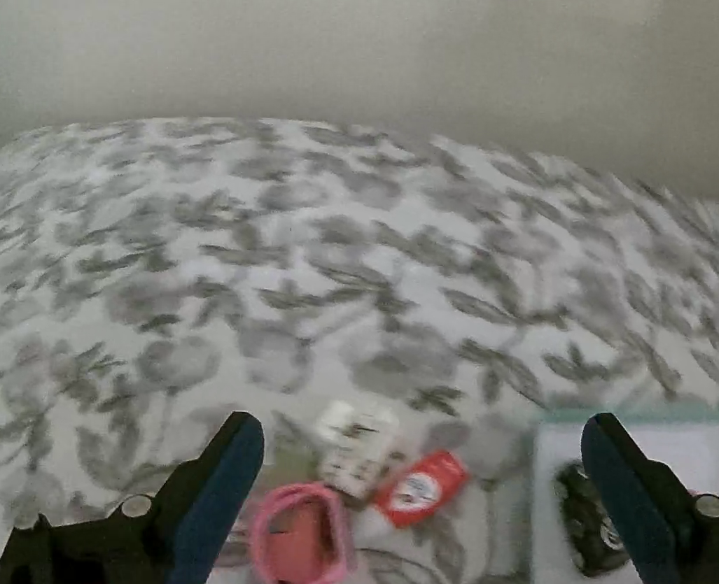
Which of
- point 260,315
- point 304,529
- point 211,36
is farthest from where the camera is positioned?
point 211,36

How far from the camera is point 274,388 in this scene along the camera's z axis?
27.4cm

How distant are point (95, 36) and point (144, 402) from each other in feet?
1.833

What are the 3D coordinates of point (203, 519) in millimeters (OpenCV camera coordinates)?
(-34, 47, 78)

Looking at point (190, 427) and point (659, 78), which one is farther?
point (659, 78)

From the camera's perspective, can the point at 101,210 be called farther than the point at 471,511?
Yes

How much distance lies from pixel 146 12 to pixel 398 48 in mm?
354

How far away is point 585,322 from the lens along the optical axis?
0.969 ft

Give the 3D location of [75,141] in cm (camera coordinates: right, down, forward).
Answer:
(-44.1, -22.5, 52.2)

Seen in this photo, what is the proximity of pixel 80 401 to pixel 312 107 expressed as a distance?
0.414 m

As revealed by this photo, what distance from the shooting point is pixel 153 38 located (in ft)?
1.533

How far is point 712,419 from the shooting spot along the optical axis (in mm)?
212

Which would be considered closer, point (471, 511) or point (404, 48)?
point (471, 511)

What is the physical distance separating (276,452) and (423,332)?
12.9 cm

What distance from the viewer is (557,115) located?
0.434 m

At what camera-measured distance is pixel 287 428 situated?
0.257 m

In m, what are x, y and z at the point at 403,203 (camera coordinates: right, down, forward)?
(0.039, -0.081, 0.385)

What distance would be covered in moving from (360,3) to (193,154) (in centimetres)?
25.3

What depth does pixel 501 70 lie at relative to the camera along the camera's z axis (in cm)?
41.8

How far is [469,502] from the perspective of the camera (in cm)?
22.2

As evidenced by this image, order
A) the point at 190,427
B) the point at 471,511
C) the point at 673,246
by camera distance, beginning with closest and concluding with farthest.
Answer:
the point at 471,511 < the point at 190,427 < the point at 673,246

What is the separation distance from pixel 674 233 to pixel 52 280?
0.632 m

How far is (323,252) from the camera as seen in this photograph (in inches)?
13.71
